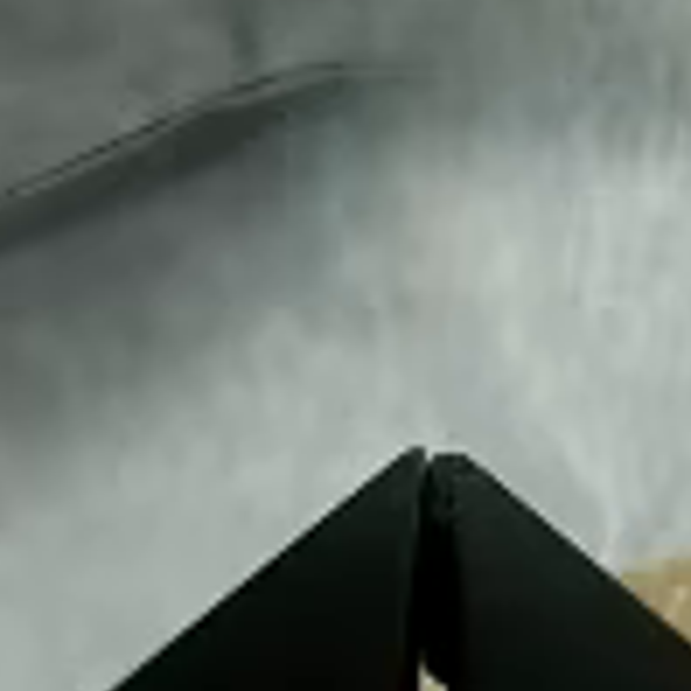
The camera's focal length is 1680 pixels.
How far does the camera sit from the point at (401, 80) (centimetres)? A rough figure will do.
Approximately 25 cm.

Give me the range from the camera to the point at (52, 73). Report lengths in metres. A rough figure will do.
It's 0.22 m away.

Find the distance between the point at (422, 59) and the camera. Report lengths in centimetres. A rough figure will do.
It's 25 cm away.

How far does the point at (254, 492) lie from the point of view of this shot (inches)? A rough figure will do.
About 10 in.

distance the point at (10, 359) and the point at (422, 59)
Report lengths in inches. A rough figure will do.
Best guess: 3 in.

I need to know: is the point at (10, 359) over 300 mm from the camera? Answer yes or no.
No

